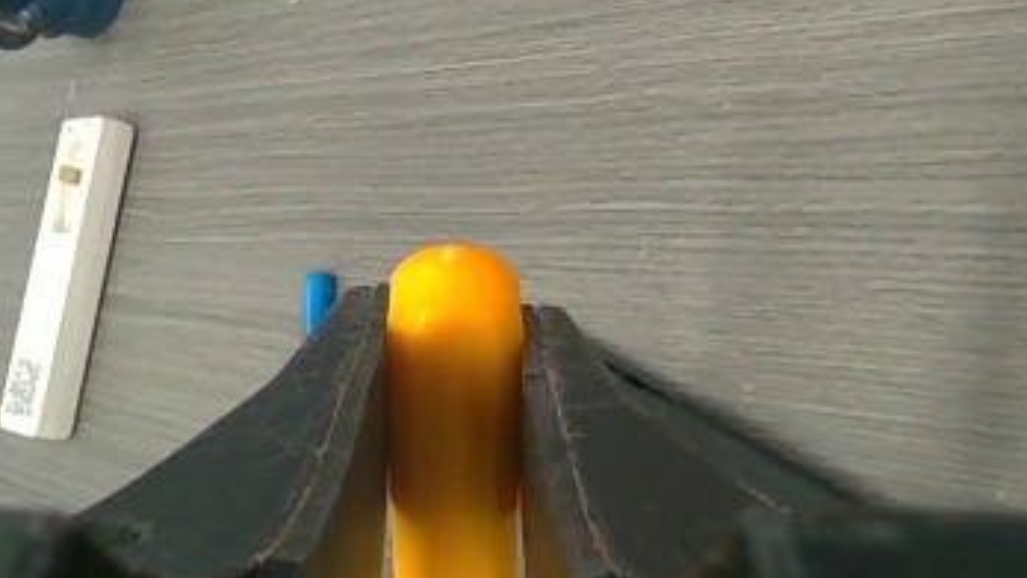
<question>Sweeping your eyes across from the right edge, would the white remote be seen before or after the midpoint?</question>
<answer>After.</answer>
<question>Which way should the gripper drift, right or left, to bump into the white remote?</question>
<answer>Left.</answer>
